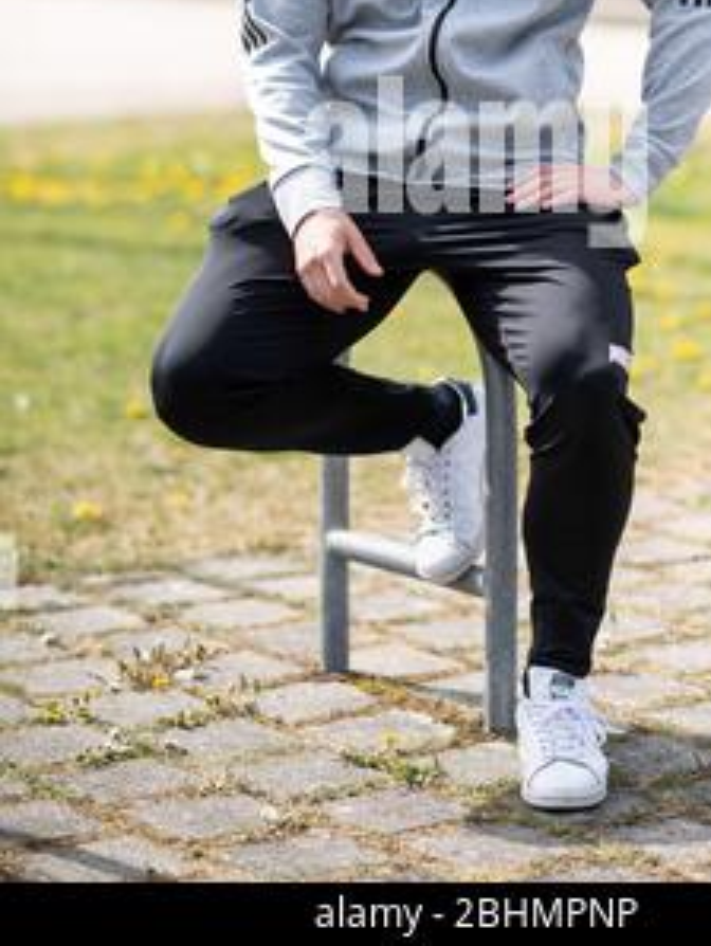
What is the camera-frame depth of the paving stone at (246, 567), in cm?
518.8
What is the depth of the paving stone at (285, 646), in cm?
464.8
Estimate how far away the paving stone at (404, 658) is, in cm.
452.7
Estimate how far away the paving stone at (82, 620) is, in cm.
478.7
